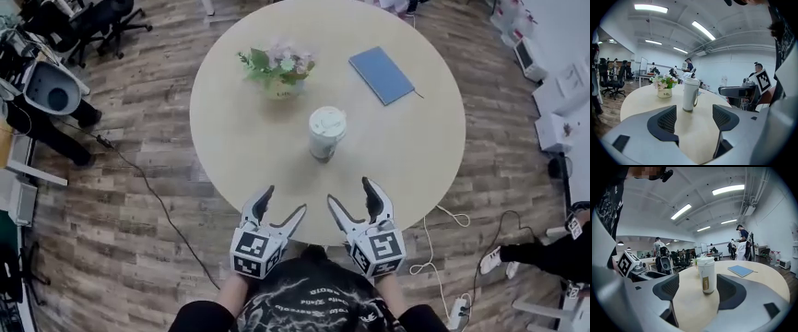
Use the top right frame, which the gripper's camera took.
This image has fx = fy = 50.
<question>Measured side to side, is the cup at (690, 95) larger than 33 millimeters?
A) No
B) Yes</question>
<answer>B) Yes</answer>
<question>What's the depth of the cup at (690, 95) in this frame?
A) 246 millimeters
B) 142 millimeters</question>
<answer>A) 246 millimeters</answer>
